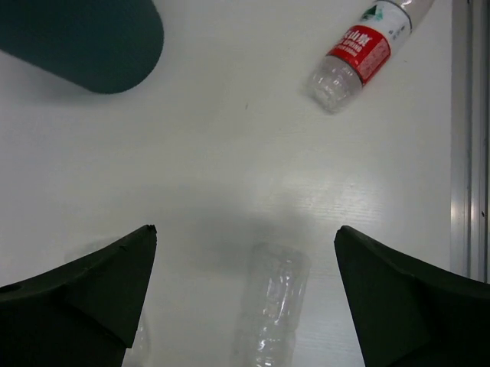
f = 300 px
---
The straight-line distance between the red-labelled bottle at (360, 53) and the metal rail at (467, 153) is 20.3 centimeters.
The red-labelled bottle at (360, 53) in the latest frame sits 34.3 centimeters from the camera.
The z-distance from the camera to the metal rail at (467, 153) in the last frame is 39.7 centimeters.
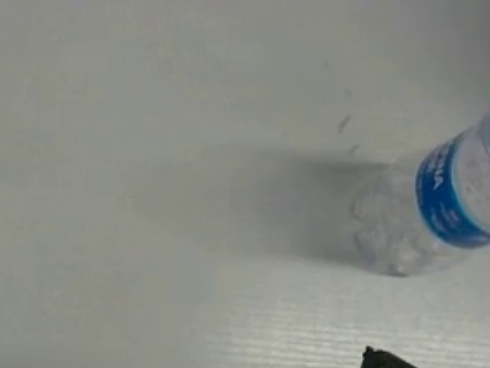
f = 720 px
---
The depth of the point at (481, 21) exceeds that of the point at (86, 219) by 7.9 centimeters.
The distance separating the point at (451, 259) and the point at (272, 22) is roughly 18.0 centimeters.
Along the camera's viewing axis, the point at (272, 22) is 45.8 centimeters out.
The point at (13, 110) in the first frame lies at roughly 46.2 centimeters from the camera.
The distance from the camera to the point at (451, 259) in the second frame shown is 39.1 centimeters.
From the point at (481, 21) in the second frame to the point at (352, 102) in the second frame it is 10.5 centimeters.
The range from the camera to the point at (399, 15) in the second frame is 47.5 centimeters.
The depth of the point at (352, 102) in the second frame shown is 45.5 centimeters.
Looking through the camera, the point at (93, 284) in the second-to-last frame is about 8.9 centimeters away.
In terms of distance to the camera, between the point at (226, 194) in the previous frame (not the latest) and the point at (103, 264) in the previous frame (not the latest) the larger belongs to the point at (226, 194) in the previous frame (not the latest).
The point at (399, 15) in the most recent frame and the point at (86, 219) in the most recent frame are 23.6 centimeters apart.
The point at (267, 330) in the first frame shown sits 39.9 centimeters from the camera.
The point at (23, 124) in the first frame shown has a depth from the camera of 45.8 centimeters.
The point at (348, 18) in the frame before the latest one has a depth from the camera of 41.2 centimeters.
